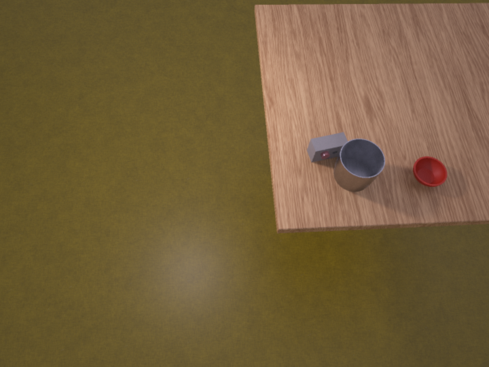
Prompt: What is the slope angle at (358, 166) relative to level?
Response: ~0°.

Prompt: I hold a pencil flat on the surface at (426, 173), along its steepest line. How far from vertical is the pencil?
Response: ~90°.

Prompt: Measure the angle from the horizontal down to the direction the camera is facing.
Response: ~63°.

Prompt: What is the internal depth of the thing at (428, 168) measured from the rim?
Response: ~0.028 m.

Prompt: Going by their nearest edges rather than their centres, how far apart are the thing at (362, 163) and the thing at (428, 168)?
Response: ~0.102 m.

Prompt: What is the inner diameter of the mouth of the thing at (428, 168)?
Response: ~0.080 m.

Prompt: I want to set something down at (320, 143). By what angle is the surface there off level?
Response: ~0°.

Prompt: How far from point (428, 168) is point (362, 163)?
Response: ~0.182 m.

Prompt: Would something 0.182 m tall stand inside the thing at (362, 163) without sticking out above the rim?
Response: No.

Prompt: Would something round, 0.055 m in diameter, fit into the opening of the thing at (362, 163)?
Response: Yes.

